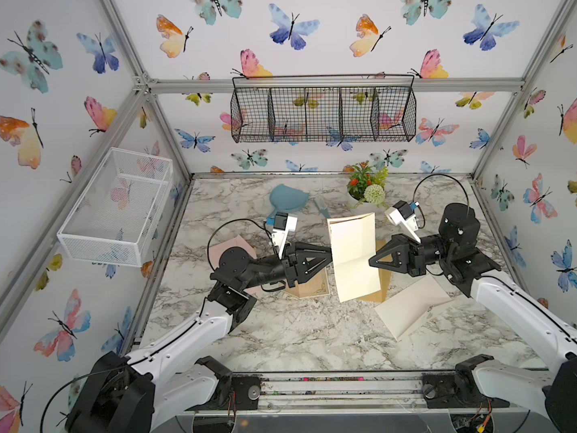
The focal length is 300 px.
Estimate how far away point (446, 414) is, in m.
0.727
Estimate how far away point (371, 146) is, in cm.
119.0
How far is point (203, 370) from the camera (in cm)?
63.9
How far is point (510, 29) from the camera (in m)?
0.853
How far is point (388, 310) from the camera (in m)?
0.890
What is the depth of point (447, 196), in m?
1.170
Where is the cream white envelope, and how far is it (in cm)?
(398, 313), 88.2 cm
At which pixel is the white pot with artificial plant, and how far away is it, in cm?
(366, 183), 99.8 cm
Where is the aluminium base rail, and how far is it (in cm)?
(292, 393), 76.7 cm
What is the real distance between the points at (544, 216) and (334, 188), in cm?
68.0
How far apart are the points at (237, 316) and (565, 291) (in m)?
0.863
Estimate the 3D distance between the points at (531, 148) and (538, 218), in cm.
22.2
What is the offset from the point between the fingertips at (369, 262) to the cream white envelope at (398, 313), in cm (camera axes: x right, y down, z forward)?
12.7, 19.2, 24.1
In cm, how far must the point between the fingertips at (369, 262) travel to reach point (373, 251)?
2.7
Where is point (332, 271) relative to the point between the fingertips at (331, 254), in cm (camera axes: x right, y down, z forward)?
0.0, 3.1, -2.7
